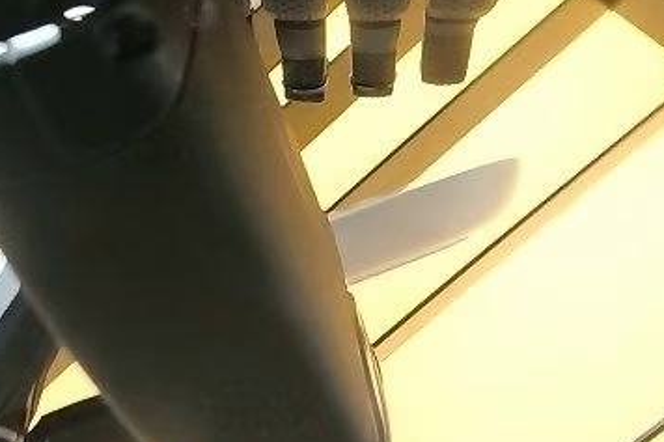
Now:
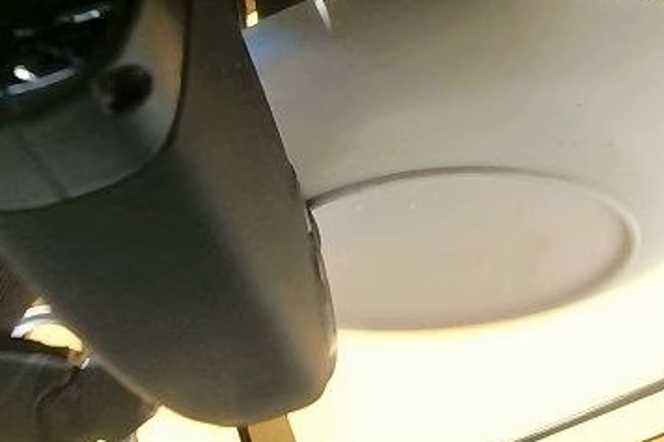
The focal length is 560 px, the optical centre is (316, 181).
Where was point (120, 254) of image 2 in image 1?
on the gripper
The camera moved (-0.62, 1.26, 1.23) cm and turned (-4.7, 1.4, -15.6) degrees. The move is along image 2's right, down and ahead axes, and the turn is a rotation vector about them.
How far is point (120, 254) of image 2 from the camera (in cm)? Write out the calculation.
Match in image 1: it moves with the camera, so can't triangulate
Depth by eye ≈ 6.5 cm
